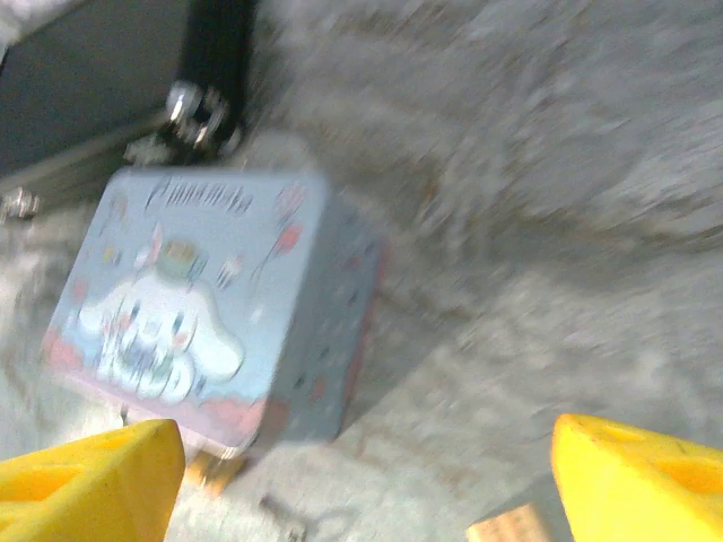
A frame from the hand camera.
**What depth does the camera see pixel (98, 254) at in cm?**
26.4

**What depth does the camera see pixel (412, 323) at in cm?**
24.3

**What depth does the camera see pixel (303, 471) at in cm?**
24.3

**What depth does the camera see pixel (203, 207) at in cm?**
23.3

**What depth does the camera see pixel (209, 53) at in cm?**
33.3

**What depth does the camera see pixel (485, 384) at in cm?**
21.6

